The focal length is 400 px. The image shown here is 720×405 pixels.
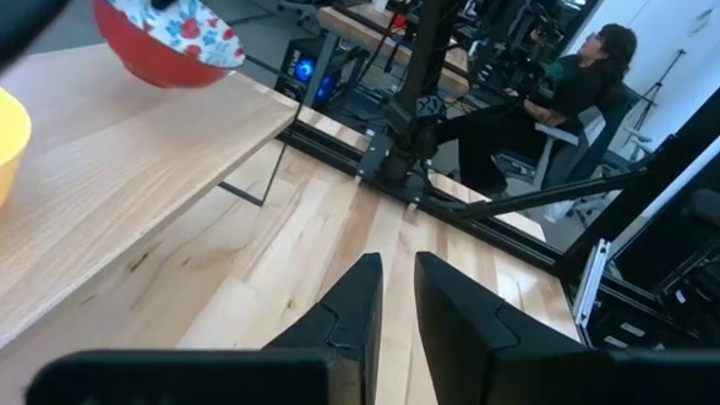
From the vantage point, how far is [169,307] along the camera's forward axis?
14.63 inches

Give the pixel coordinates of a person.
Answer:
(570, 83)

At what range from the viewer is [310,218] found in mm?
566

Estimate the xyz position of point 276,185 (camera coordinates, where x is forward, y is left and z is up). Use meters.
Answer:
(0.595, 0.125, 0.026)

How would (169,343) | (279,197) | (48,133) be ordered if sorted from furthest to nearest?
(279,197)
(169,343)
(48,133)

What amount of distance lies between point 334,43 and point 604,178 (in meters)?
1.624

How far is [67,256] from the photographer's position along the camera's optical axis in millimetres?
209

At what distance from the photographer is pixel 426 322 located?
92 mm

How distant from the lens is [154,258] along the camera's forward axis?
408 millimetres

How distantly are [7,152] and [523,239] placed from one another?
738 millimetres

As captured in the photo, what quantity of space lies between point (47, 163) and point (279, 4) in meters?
5.063

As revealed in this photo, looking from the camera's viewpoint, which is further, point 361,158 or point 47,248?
point 361,158

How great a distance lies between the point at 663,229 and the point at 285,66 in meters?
2.765

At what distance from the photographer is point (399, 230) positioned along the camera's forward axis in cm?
63.6

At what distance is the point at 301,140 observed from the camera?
710 mm

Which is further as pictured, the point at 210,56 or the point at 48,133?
the point at 210,56

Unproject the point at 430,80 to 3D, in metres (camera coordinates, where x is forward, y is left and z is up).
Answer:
(0.587, -0.104, 0.182)

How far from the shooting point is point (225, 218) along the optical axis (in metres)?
0.496
